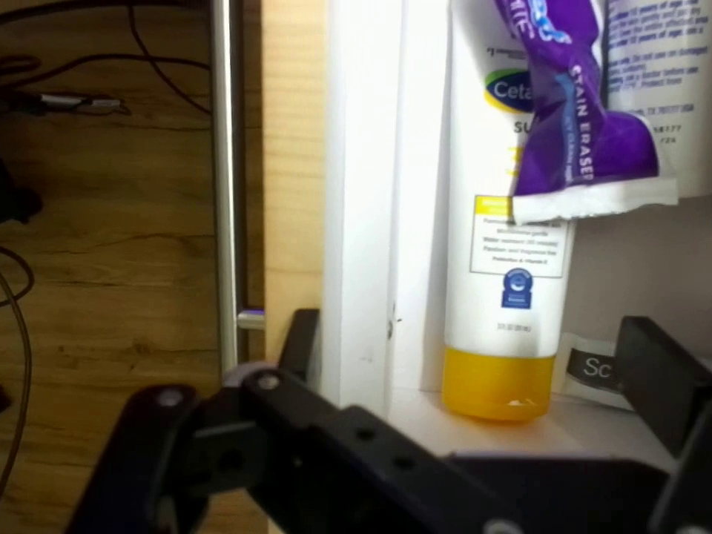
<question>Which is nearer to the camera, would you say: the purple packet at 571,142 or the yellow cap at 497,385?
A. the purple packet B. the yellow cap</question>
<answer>A</answer>
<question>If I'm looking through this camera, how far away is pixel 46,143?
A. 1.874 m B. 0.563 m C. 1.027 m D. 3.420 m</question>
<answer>C</answer>
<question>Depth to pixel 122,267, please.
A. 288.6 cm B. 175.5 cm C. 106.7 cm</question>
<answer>C</answer>
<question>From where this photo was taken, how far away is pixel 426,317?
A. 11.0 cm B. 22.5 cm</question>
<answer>B</answer>
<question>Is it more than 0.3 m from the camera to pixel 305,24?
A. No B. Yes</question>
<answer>A</answer>
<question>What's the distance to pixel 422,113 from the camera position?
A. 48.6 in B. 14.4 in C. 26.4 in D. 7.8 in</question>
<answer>D</answer>
